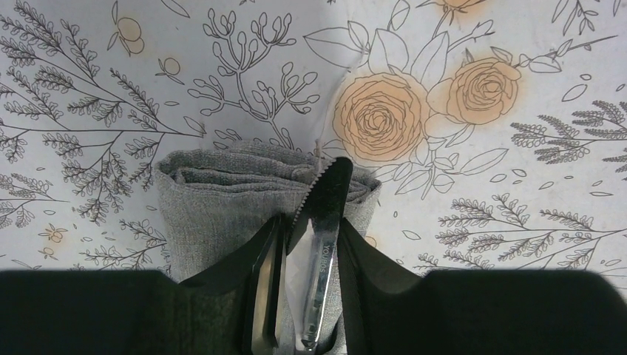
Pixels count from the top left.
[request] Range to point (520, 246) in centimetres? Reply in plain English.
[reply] 15.5 cm or so.
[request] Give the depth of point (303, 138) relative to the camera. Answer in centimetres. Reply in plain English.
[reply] I'd say 14.0 cm.
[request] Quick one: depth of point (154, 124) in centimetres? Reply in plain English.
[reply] 14.3 cm.
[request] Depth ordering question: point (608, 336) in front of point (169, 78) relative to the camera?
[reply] yes
